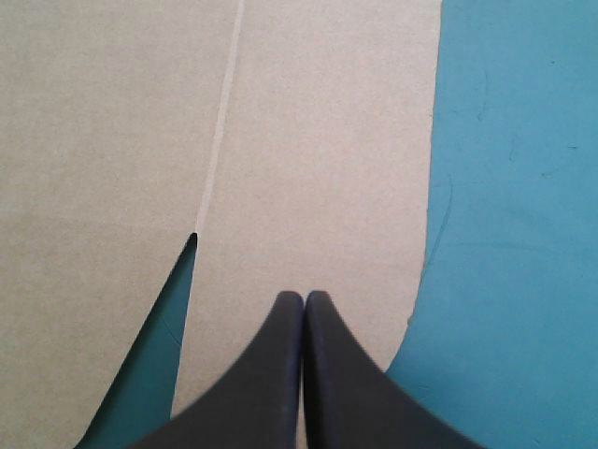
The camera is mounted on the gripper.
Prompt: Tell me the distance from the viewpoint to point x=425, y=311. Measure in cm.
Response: roughly 20.2 centimetres

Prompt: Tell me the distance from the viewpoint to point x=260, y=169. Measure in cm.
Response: roughly 22.1 centimetres

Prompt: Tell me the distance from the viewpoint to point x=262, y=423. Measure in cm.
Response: roughly 6.5 centimetres

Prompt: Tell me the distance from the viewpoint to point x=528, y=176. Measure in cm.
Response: roughly 21.5 centimetres

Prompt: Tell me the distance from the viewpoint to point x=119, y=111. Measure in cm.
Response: roughly 23.2 centimetres

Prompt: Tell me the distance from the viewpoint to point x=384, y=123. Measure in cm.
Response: roughly 22.4 centimetres

